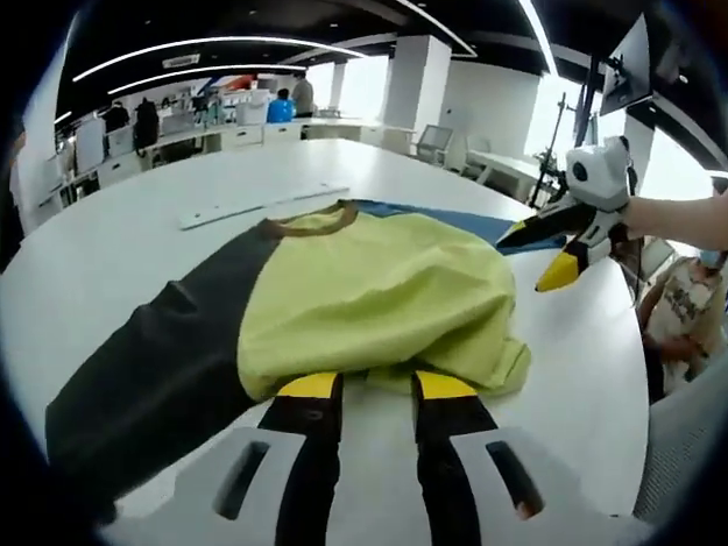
Need the closer of point (252, 307) and point (350, 305) to the camera. Answer: The nearer one is point (350, 305).
How much farther away does point (419, 105) sit than point (281, 310)? Give it in centimeters. Answer: I'd say 313.6 centimeters.
At what distance from the camera does point (280, 327) appear? Give it in centimeters. Answer: The depth is 16.0 centimeters.
At what distance from the camera does point (244, 419) appear? Give it in centimeters. Answer: Approximately 11.2 centimeters.
How far does the camera sit from point (200, 200)? Give it in centimeters. Answer: It's 35.0 centimeters away.
distance point (350, 305) and point (419, 105)
Give it in centimeters. Answer: It's about 431.1 centimeters.
